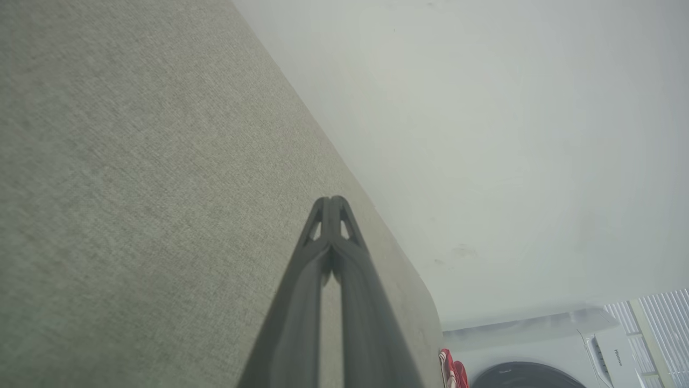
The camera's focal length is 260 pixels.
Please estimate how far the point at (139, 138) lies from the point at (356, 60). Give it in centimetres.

roughly 50.7 centimetres

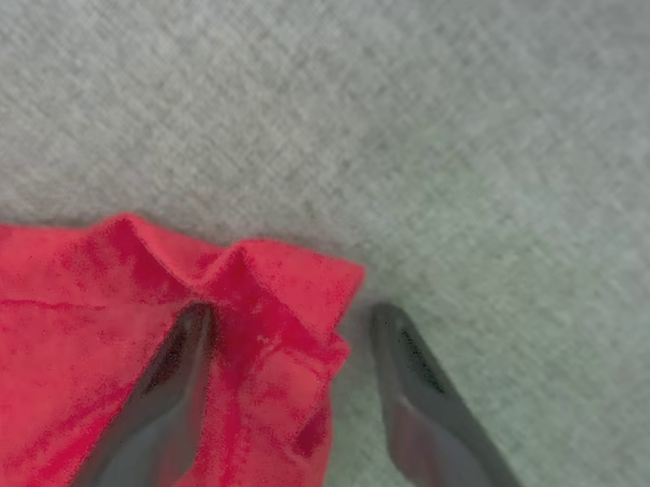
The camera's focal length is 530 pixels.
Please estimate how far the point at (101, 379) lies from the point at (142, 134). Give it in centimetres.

roughly 4.6 centimetres

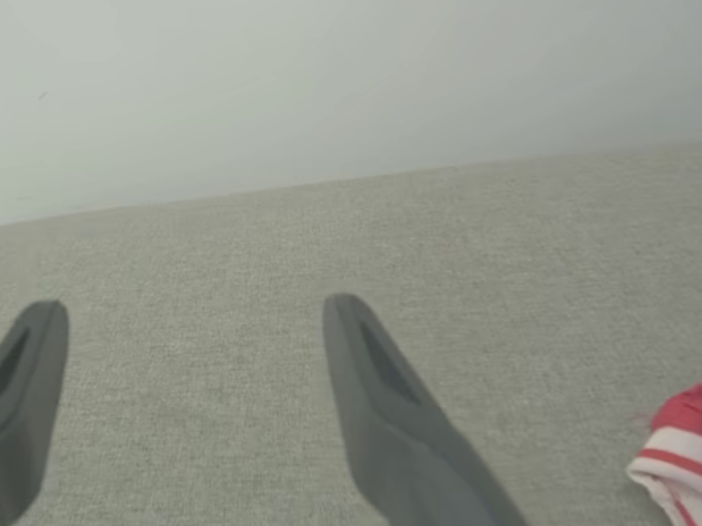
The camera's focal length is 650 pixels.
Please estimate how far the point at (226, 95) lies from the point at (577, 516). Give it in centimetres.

roughly 52.7 centimetres

